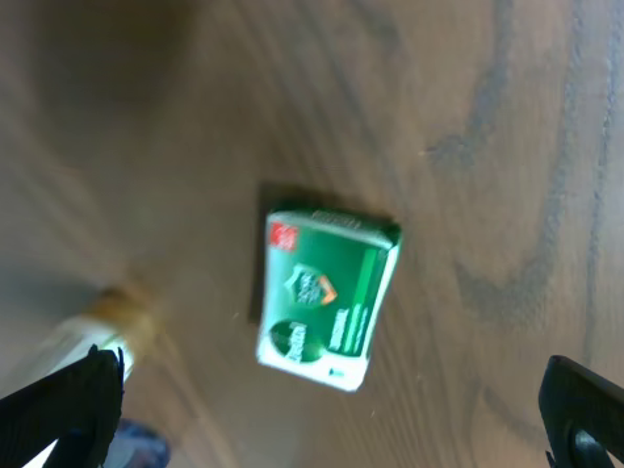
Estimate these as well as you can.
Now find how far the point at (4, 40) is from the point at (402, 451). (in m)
0.309 meters or so.
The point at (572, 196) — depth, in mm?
The point at (572, 196) sits about 163 millimeters away.
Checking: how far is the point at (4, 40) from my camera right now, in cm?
Close to 20.9 centimeters.
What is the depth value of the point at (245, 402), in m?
0.284 meters from the camera.
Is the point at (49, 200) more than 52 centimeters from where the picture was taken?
no
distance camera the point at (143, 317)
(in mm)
The depth is 268 millimeters.
